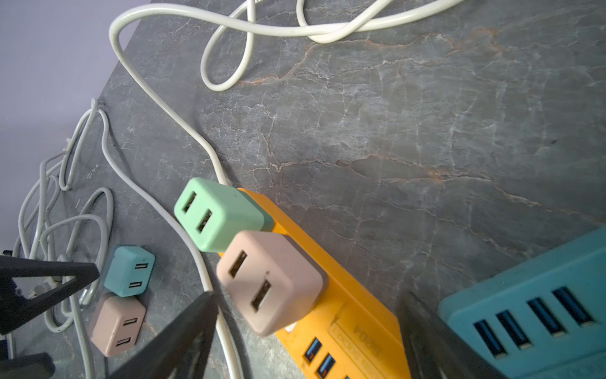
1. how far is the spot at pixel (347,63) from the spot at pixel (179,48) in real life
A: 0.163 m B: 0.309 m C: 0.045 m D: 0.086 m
B
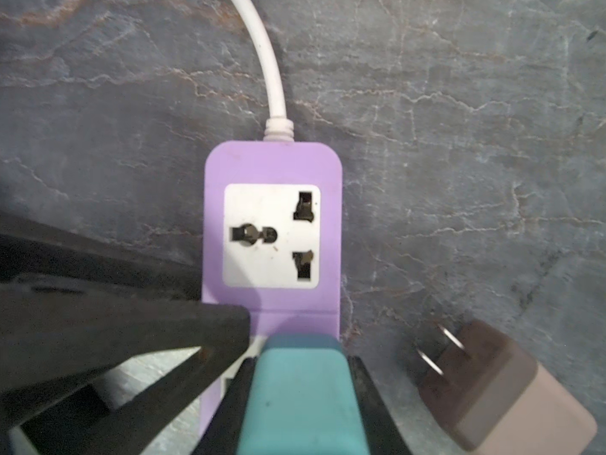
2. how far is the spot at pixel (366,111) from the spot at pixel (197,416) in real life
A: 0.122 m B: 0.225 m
A
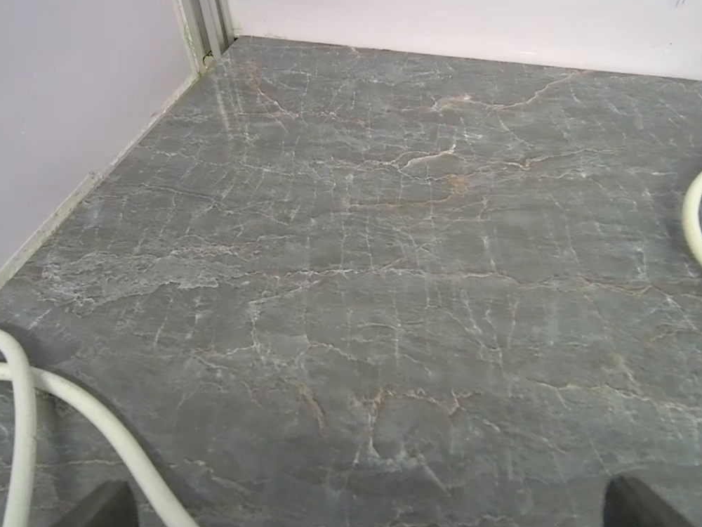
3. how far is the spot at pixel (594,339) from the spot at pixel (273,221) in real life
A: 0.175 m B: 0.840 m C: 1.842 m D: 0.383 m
A
